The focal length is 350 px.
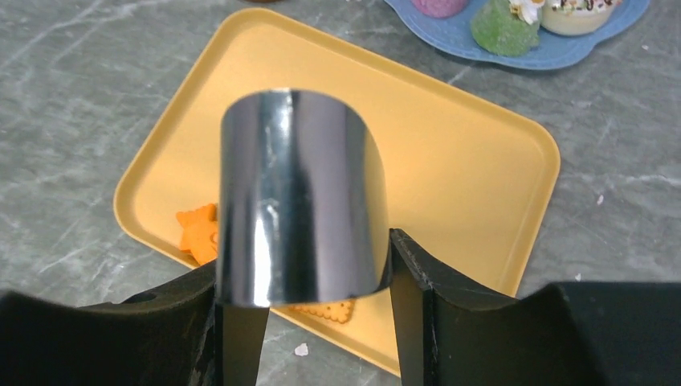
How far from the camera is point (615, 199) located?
0.281 metres

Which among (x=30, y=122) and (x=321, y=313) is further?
(x=30, y=122)

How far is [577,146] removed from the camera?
291mm

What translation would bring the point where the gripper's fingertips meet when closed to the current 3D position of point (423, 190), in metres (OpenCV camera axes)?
(0.067, -0.020, 0.132)

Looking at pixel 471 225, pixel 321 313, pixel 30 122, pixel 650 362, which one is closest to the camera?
pixel 650 362

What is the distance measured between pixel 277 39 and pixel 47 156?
0.719ft

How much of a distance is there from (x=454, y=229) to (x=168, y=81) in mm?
276

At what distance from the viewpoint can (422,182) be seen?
28.2 centimetres

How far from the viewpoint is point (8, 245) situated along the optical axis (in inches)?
10.83

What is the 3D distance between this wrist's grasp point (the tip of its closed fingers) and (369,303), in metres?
0.132

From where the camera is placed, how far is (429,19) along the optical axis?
0.311 metres

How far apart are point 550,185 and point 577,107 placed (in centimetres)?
8.5

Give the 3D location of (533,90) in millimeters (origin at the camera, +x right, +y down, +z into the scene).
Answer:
(163, -88, 303)

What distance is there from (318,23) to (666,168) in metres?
0.323

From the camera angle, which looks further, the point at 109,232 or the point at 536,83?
the point at 536,83

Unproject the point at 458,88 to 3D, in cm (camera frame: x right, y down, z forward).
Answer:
(9.8, -8.9, 30.4)

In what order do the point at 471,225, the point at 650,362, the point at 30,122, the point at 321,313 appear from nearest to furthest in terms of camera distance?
the point at 650,362
the point at 321,313
the point at 471,225
the point at 30,122

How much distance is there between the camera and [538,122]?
0.296 meters

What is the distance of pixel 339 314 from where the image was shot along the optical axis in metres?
0.251

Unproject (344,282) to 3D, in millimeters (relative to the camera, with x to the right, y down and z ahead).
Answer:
(0, 22, 84)

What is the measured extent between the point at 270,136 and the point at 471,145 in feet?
0.780

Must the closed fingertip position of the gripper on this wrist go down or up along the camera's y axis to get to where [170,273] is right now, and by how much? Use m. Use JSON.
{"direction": "down", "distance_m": 0.045}

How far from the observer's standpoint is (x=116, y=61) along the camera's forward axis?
0.311m

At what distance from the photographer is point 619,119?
29.6cm

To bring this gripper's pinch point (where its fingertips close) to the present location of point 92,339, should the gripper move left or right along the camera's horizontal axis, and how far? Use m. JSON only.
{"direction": "left", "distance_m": 0.028}

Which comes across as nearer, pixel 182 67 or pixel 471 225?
pixel 471 225

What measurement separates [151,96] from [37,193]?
12.1 centimetres
